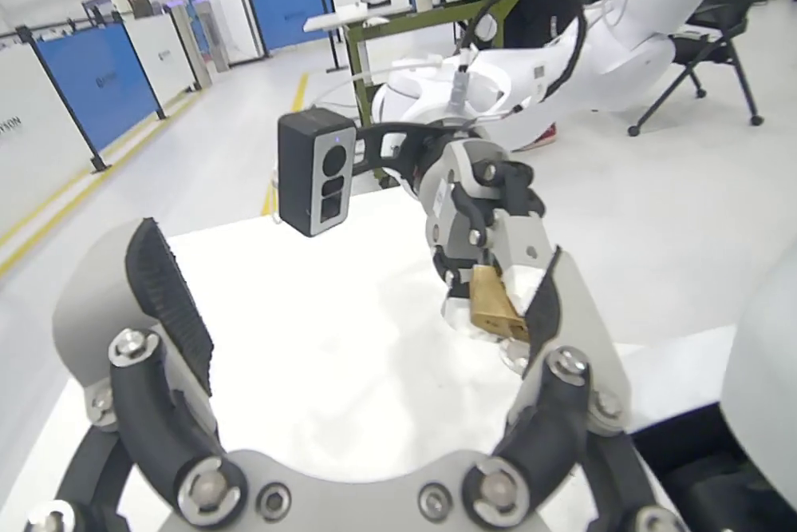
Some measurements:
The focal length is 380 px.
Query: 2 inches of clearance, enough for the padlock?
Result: Yes
